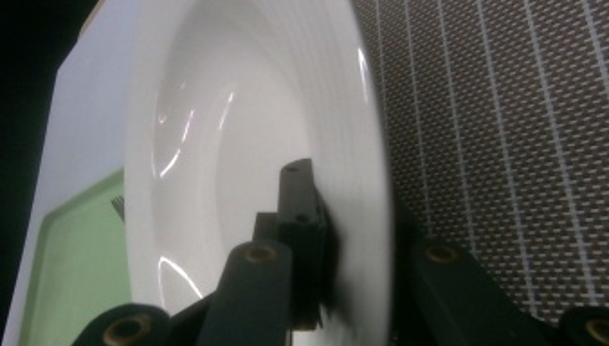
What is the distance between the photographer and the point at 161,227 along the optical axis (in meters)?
0.197

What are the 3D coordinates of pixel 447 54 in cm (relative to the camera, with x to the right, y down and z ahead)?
(5.8, -4.8, 16.0)

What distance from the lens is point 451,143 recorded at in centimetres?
15.4

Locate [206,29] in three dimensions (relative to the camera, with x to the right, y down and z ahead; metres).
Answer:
(-0.047, -0.068, 0.183)

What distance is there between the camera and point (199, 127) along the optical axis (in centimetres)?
20.4

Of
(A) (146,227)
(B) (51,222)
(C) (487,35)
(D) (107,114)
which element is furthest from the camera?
(B) (51,222)

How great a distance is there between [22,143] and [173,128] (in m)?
0.724

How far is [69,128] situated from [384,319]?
24.15 inches

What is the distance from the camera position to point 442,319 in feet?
0.202

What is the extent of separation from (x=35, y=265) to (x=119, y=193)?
0.243 meters

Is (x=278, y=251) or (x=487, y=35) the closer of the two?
(x=278, y=251)

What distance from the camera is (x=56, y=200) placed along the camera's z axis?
1.708ft

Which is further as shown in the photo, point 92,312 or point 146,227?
point 92,312

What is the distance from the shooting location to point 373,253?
72mm

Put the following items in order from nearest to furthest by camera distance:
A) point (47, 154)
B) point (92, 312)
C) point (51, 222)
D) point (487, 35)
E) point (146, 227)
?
1. point (487, 35)
2. point (146, 227)
3. point (92, 312)
4. point (51, 222)
5. point (47, 154)

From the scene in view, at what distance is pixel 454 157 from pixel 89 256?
1.177 feet

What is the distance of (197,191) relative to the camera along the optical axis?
0.199 meters

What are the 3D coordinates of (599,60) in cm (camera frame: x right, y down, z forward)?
(9.1, -3.5, 12.2)

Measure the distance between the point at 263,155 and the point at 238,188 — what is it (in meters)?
0.022

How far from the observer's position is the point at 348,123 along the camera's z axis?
77mm

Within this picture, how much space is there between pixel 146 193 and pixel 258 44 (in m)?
0.099

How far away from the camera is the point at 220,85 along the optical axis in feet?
0.637
